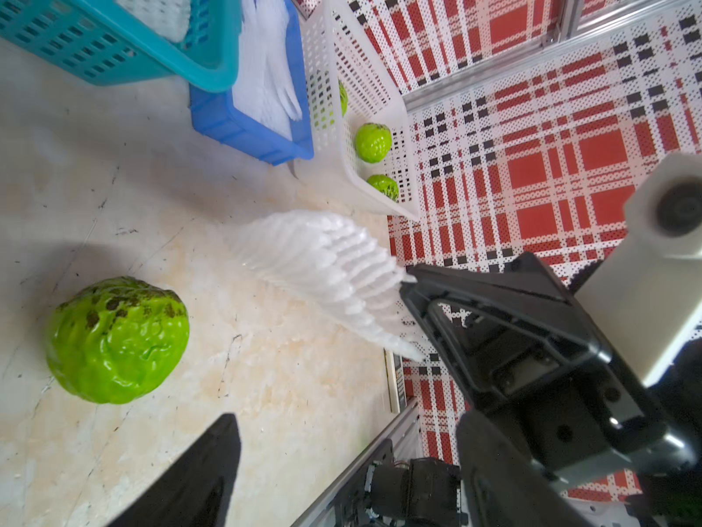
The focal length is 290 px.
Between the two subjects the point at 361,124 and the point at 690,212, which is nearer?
the point at 690,212

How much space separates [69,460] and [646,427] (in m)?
0.302

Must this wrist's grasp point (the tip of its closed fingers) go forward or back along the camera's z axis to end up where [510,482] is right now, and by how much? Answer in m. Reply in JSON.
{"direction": "back", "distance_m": 0.028}

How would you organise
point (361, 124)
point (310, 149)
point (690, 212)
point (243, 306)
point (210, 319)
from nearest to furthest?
point (690, 212), point (210, 319), point (243, 306), point (310, 149), point (361, 124)

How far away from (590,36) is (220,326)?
2.949ft

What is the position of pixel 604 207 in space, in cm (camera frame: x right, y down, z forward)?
(52.8, -10.9, 62.0)

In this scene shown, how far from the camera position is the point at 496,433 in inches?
3.27

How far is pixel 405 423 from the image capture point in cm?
66.1

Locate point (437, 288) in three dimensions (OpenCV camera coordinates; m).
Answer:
(0.038, 0.010, 0.132)

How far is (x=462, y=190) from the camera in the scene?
0.752 m

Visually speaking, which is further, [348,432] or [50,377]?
[348,432]

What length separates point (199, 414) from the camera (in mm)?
257

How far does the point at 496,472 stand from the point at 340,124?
1.115 feet

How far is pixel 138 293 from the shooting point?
0.565 feet

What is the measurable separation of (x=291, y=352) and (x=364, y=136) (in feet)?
1.377

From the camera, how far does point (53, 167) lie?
19.1 cm

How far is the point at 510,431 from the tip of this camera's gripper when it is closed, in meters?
0.094

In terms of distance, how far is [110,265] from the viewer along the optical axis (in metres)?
0.212

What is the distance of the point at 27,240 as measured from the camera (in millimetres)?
176

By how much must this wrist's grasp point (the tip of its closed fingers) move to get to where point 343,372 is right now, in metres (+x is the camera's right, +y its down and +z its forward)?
(-0.011, 0.113, 0.378)

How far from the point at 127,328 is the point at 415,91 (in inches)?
33.13

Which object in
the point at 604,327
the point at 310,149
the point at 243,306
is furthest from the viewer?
the point at 310,149

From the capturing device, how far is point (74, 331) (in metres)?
0.152

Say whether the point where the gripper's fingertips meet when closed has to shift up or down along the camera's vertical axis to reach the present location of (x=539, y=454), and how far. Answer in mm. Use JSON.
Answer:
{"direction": "down", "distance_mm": 34}

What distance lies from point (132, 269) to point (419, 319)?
21.8cm

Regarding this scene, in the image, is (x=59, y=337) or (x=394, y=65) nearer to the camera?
(x=59, y=337)

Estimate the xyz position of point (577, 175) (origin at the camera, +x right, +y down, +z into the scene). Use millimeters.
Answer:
(491, -180, 645)
